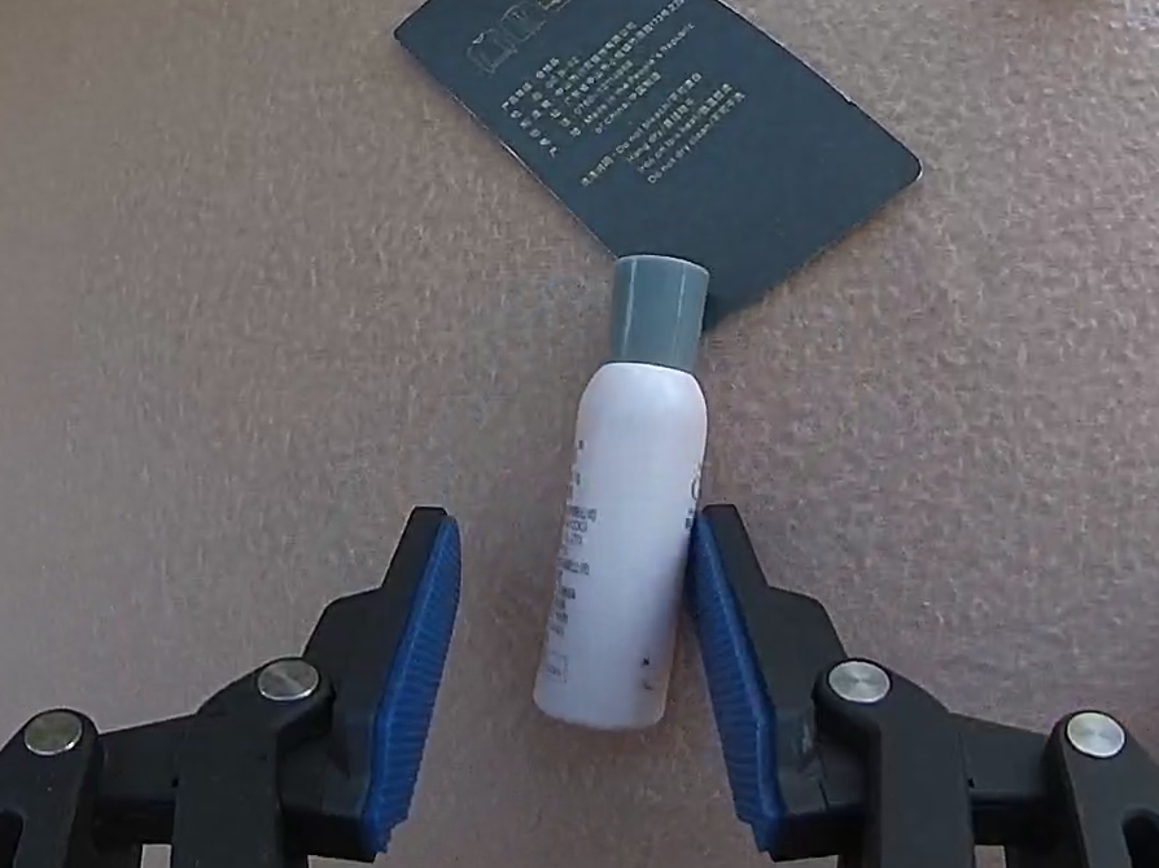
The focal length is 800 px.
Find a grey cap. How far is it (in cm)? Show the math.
Position in the image: (656, 293)
Endpoints: (649, 363), (664, 256)
Apparent size = sqrt((664 - 649)**2 + (363 - 256)**2) = 108 px
Real size ~ 1.6 cm
Distance = focal length * real size / apparent size = 800 * 1.6 / 108 = 11.9 cm
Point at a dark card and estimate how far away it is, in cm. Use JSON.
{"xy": [664, 117], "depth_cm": 14.0}
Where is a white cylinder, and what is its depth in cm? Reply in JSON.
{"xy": [642, 416], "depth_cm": 11.2}
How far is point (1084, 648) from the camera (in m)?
0.10
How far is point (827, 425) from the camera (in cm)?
12.3
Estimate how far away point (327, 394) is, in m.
0.15
